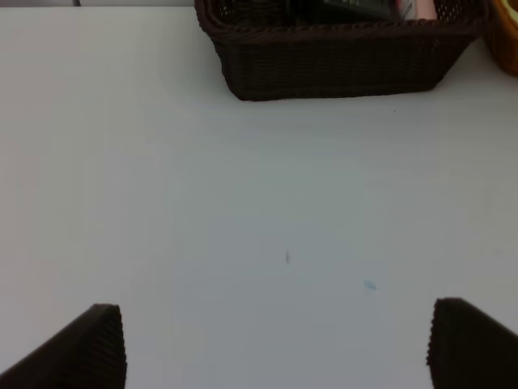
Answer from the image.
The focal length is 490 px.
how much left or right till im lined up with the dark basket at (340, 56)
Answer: right by 0.075 m
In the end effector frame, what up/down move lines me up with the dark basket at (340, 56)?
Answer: up by 0.013 m
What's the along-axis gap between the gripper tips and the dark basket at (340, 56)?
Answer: 0.401 m
